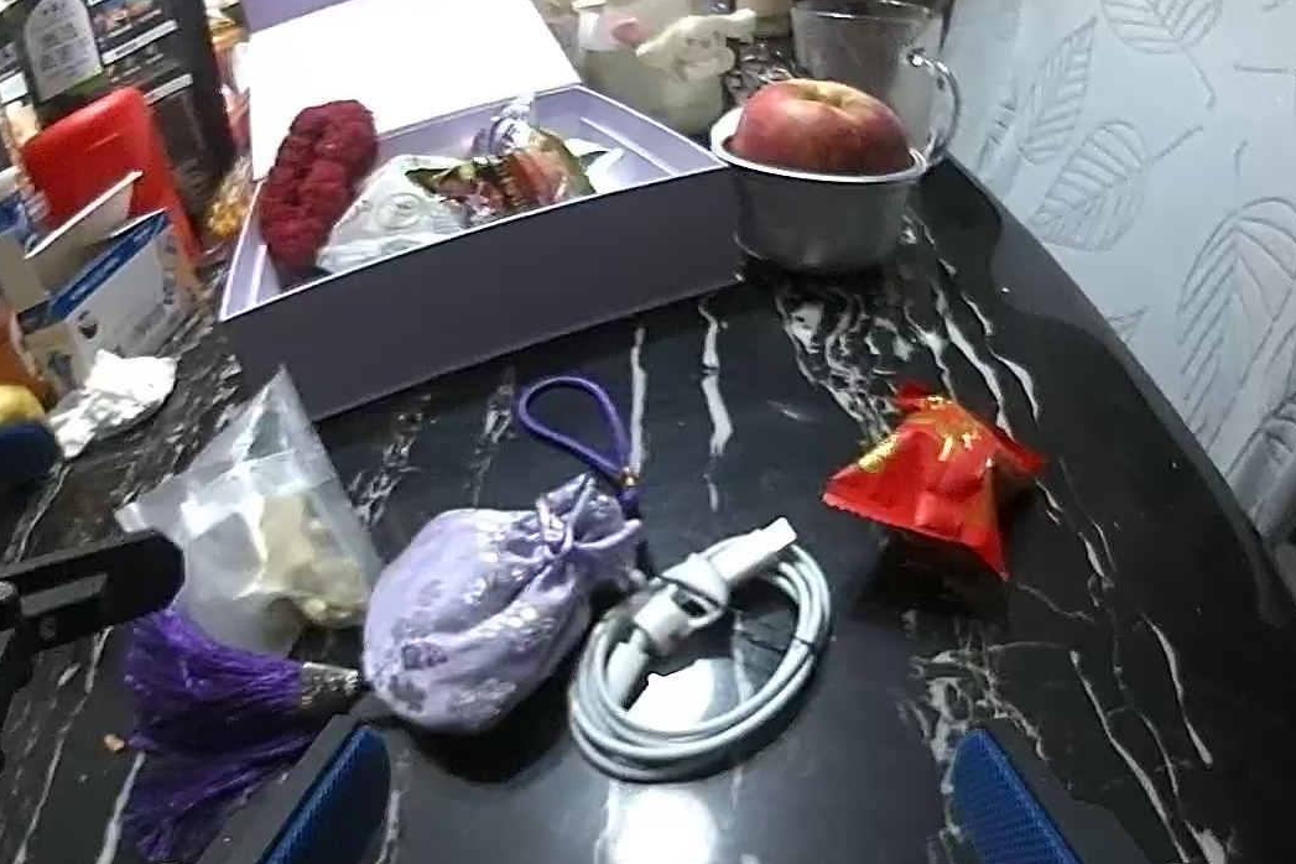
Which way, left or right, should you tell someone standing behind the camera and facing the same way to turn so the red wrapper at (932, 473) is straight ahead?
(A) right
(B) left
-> A
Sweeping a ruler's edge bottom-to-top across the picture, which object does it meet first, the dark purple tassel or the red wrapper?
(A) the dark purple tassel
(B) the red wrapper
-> A
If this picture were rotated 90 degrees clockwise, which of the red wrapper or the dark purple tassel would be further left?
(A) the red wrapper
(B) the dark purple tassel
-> B
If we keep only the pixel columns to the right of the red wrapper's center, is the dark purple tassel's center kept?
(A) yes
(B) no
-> B
